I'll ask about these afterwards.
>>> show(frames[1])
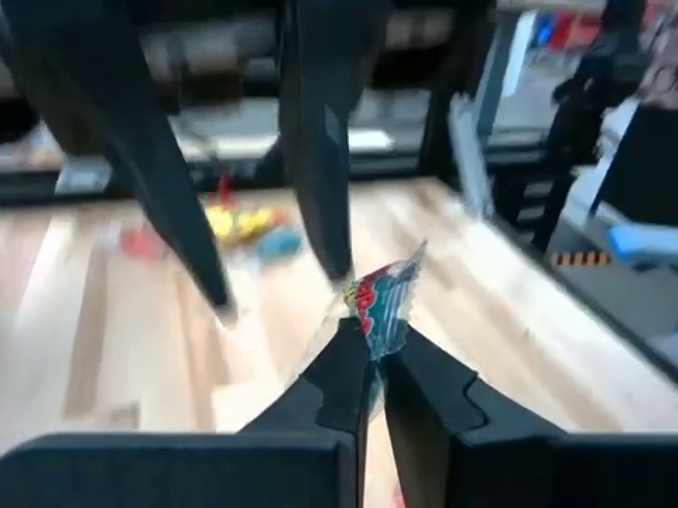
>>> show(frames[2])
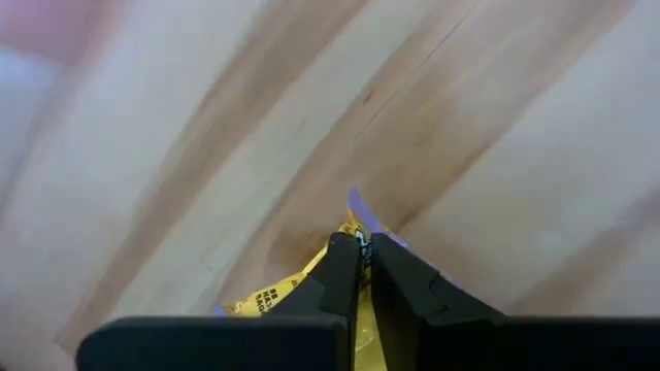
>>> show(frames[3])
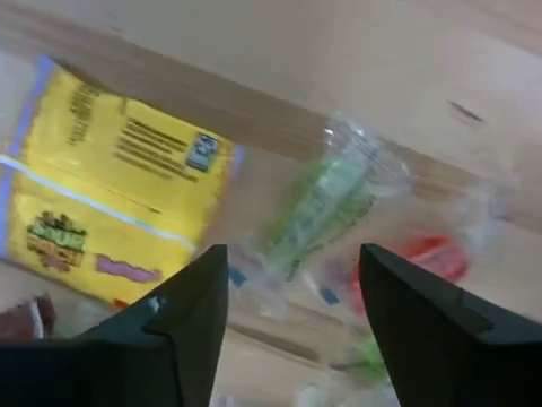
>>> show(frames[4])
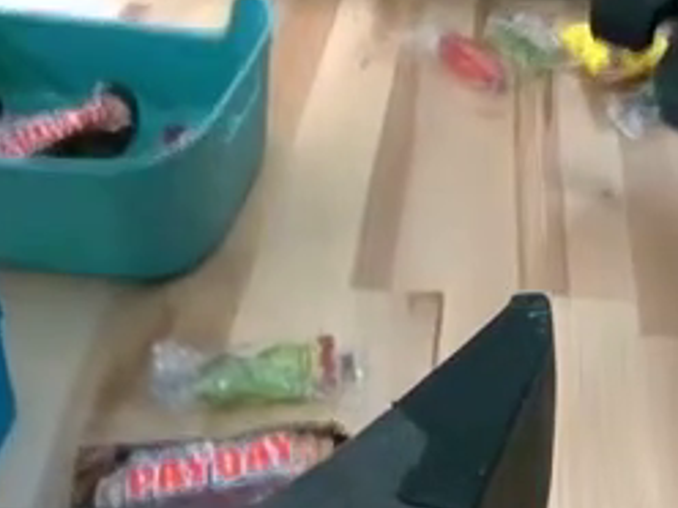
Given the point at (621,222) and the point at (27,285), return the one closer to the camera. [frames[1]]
That's the point at (27,285).
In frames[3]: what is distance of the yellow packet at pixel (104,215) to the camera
Approximately 0.134 meters.
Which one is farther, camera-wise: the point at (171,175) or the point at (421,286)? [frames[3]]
The point at (171,175) lies farther out.
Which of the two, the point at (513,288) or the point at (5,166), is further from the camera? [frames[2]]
The point at (5,166) lies farther out.
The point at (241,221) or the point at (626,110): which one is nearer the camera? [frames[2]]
Should be the point at (626,110).
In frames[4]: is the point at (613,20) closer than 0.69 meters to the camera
Yes.
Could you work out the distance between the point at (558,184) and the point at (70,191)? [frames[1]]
roughly 0.634 meters
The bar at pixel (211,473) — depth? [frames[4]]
I'd estimate 0.324 meters.
